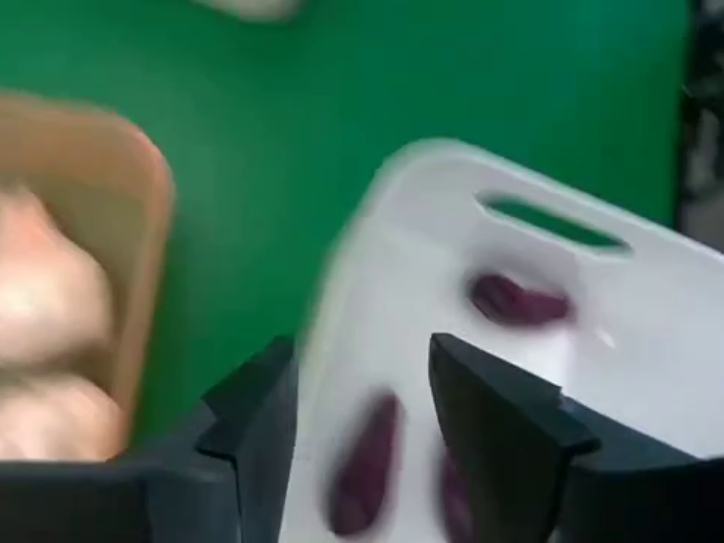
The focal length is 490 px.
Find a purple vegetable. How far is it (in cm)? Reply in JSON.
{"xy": [359, 484], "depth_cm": 20.5}
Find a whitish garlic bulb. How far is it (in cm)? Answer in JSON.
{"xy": [27, 291], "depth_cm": 15.3}
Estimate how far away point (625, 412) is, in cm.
18.8
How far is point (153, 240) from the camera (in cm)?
14.4
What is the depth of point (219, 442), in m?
0.06
